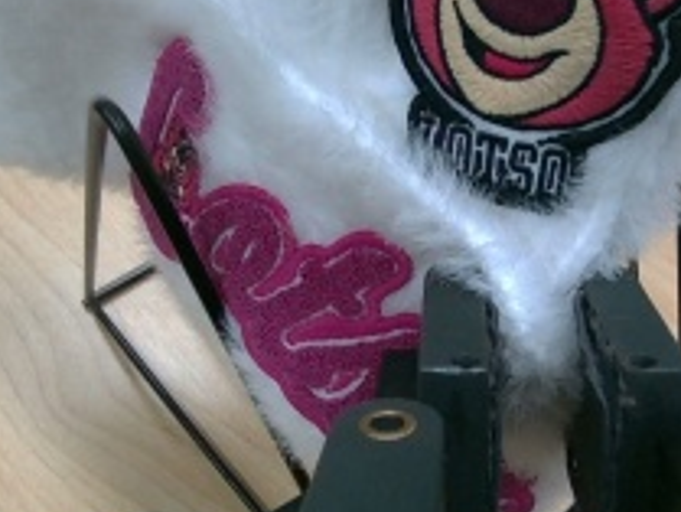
The camera is separated from point 614,428 by 7.4 centimetres.
Depth comparison of point 571,151 and point 138,477: the farther is point 138,477.
From the viewpoint of this photo, point 40,331 is 29.7 centimetres away.
The actual distance between point 532,83 and point 138,477 is close to 22.5 centimetres.
In this image, the depth of point 451,259 is roughly 9.4 centimetres.
